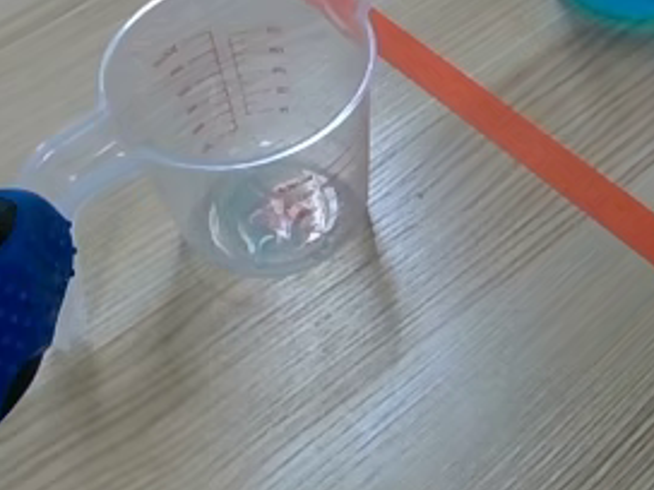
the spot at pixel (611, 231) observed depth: 0.365 metres
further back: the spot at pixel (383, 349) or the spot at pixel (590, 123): the spot at pixel (590, 123)
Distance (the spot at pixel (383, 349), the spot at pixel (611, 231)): 0.102 metres
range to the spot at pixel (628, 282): 0.352 metres
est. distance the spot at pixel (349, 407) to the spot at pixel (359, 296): 0.045 metres
